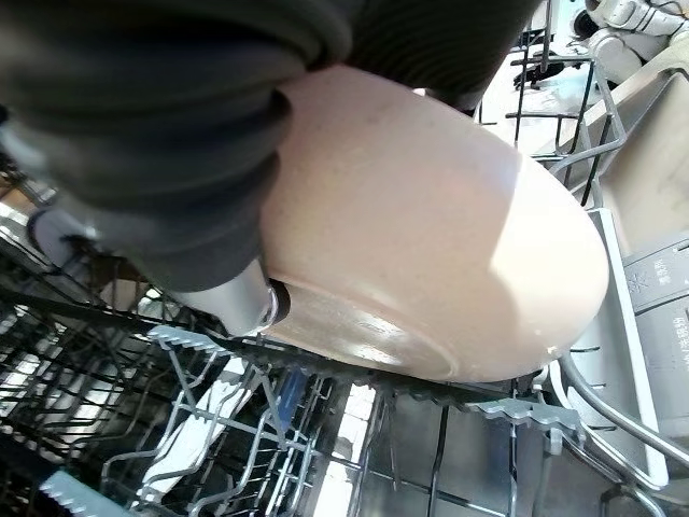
In this photo, of the spot at pixel 108,239 and the spot at pixel 373,69, the one closer to the camera is the spot at pixel 108,239.
Looking at the spot at pixel 398,228 and the spot at pixel 253,55, the one further back is the spot at pixel 398,228.
The photo places the spot at pixel 521,269 at a depth of 8.6 cm.
The spot at pixel 447,110 appears at a camera distance of 8.1 cm.
